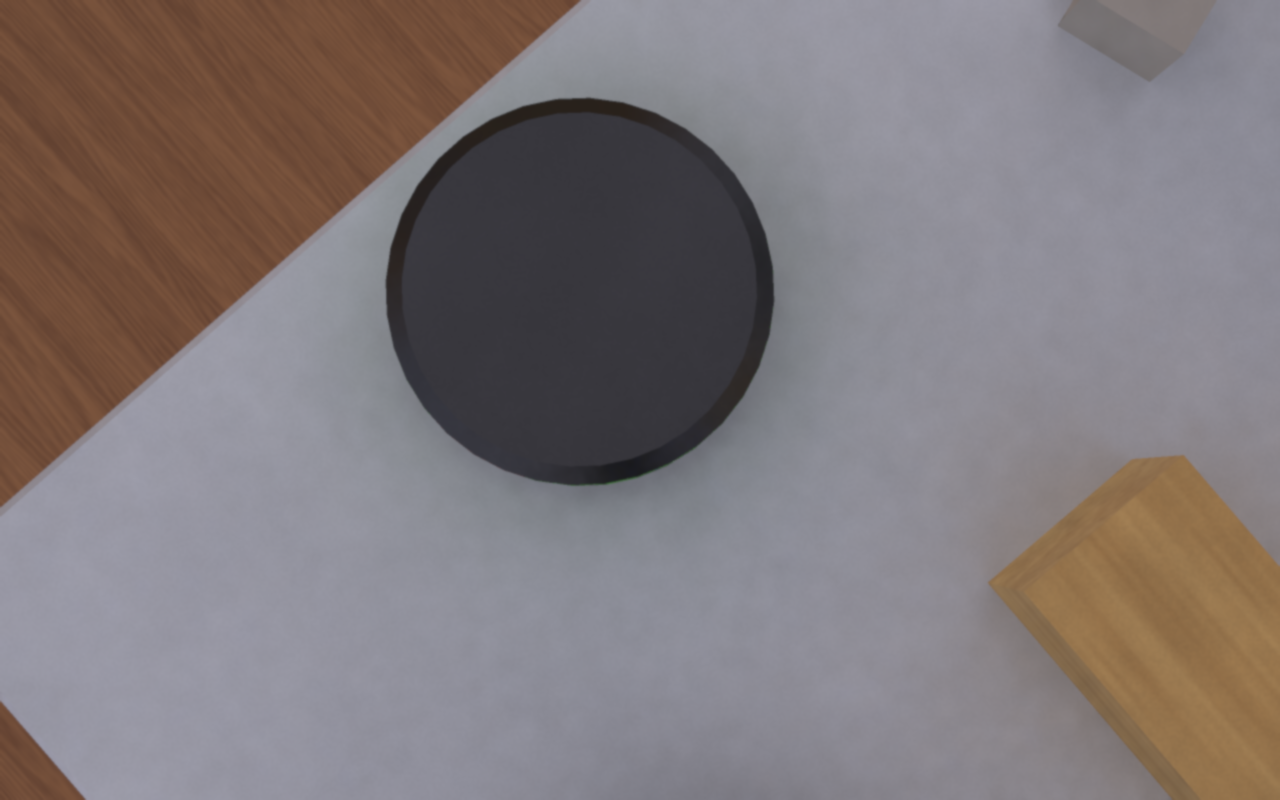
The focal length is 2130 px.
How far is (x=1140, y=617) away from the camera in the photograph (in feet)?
1.465

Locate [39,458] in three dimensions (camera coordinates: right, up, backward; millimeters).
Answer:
(-366, -36, -1300)

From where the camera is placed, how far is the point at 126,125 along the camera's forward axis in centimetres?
130.9

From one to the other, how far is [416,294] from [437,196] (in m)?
0.022

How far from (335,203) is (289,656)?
84.0cm

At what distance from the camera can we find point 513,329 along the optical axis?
1.514ft

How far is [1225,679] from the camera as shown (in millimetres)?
446

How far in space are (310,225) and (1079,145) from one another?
865 millimetres

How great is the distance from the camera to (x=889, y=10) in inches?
19.69

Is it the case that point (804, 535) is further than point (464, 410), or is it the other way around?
point (804, 535)

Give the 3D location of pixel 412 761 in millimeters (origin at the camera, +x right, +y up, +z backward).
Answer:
(-52, -83, -492)

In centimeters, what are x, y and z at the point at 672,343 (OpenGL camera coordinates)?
(0.7, 1.2, -46.1)

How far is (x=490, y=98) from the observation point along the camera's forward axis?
49.9cm

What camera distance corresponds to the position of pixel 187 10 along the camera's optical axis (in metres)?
1.313

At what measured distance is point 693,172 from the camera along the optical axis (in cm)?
46.3

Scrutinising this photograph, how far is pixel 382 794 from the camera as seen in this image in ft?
1.614

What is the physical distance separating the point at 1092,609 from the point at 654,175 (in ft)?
0.430

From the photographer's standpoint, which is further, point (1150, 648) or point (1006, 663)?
point (1006, 663)

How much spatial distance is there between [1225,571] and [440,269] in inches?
7.03

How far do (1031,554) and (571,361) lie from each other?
0.374ft
